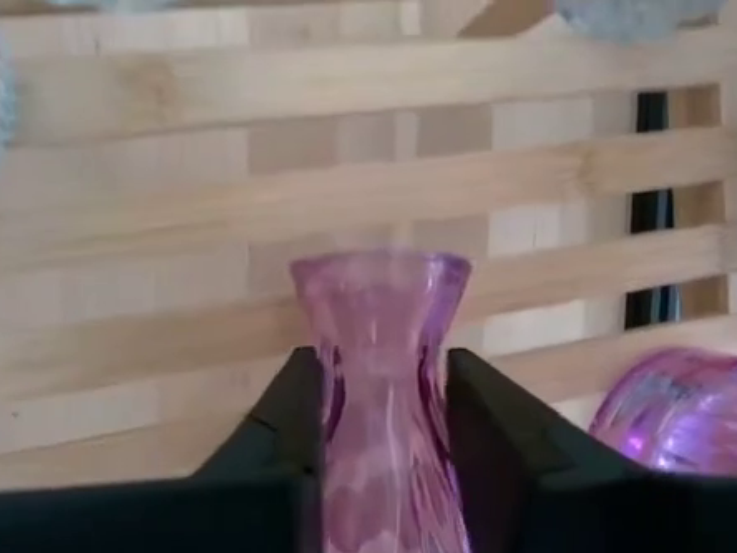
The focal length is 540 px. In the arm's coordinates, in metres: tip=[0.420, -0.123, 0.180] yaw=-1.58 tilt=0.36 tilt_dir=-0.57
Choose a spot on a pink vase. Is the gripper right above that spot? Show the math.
Pink vase: at (380, 434)
Where the gripper would land: (380, 390)
Error right in the image: about -0.004 m
Error up in the image: about -0.005 m
Image right, in the arm's axes = (cos(yaw), sin(yaw)) = (cos(-1.58), sin(-1.58)) = (-0.009, -1.000)
Image up, in the arm's axes = (-sin(yaw), cos(yaw)) = (1.000, -0.009)
Move = error right * image right + error up * image up = -0.004 * (-0.009, -1.000) + (-0.005) * (1.000, -0.009) = (-0.005, 0.004) m
Goal = tip + move = (0.420, -0.123) + (-0.005, 0.004) = (0.415, -0.119) m
Length of the move = sqrt((-0.005)^2 + 0.004^2) = 0.006 m
Lined up (within 0.02 m)? 0.006 < 0.02, so yes
